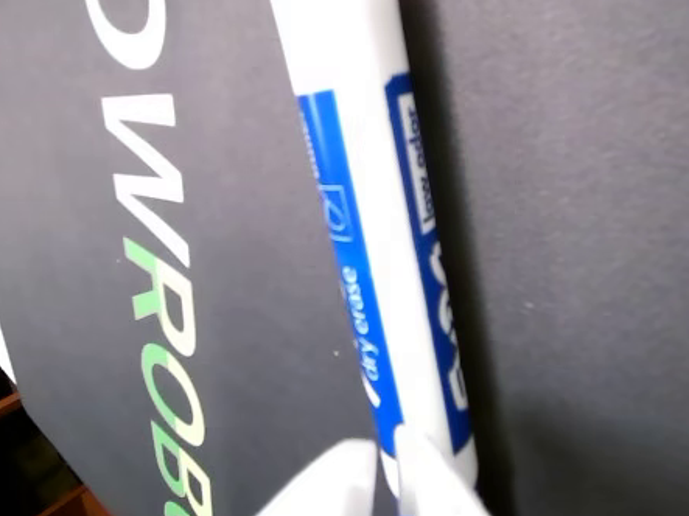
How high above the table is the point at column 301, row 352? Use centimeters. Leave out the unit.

0.0

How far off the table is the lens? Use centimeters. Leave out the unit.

7.4

